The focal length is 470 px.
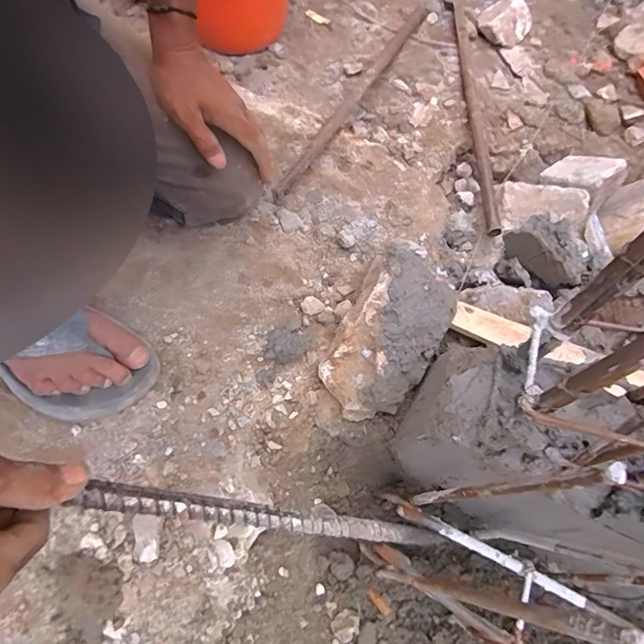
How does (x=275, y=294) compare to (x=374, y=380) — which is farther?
(x=275, y=294)

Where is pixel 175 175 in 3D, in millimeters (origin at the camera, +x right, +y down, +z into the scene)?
(-164, -164, 522)

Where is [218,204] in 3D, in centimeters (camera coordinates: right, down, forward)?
(-12.5, -14.2, 56.4)

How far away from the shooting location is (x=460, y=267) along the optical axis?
2.478ft

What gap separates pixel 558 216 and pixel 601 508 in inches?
19.73

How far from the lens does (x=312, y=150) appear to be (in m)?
0.694

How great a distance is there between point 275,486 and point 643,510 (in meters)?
0.371

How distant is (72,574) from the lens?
477 mm

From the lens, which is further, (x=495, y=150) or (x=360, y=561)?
(x=495, y=150)

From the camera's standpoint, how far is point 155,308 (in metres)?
0.593

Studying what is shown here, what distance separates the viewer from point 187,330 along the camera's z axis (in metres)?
0.588

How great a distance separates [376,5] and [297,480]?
2.980ft

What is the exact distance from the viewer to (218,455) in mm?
530

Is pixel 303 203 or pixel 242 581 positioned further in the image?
pixel 303 203

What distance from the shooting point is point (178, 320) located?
1.940ft

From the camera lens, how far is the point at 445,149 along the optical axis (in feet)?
2.726

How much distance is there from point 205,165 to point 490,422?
1.318 ft

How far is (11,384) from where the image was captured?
1.671 feet

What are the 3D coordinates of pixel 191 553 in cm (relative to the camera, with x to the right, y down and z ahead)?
(-13.4, 23.5, 49.8)

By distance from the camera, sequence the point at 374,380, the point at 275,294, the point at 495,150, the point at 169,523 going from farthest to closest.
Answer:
the point at 495,150 → the point at 275,294 → the point at 374,380 → the point at 169,523

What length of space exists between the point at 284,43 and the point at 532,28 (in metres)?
0.535

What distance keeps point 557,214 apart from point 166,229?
0.609 metres

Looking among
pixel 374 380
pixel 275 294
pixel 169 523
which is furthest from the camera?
pixel 275 294
